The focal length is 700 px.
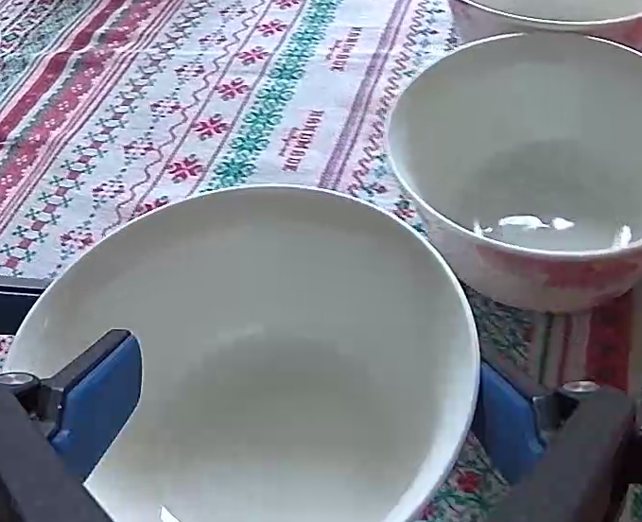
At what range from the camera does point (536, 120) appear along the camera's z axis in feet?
0.84

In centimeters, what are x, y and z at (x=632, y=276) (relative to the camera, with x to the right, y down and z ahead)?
(9.3, 0.6, 19.6)

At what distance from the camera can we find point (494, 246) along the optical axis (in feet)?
0.62

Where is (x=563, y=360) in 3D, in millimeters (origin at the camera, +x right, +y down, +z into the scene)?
(79, 34, 219)

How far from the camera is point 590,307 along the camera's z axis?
228 mm

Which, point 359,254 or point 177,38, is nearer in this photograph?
point 359,254

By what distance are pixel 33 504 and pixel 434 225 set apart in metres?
0.16

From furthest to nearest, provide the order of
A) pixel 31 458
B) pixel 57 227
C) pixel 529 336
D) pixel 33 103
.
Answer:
pixel 33 103, pixel 57 227, pixel 529 336, pixel 31 458

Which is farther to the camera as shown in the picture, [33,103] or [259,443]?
[33,103]

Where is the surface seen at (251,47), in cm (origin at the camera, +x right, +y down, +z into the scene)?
(-3.8, -11.5, 36.8)

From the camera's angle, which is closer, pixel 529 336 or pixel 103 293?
pixel 103 293

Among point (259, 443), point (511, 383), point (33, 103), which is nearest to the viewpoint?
point (511, 383)

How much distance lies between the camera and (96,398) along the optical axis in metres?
0.12

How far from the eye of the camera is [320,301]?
0.17m

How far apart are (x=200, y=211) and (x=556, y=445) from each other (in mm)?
114

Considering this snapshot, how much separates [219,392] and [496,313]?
0.357 ft

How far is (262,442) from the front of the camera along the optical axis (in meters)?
0.16

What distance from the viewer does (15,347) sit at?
0.15 m

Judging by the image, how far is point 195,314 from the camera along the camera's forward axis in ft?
0.57

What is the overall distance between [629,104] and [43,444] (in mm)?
227

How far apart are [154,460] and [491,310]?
5.06 inches

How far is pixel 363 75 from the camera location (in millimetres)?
336

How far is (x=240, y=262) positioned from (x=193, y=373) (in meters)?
0.03
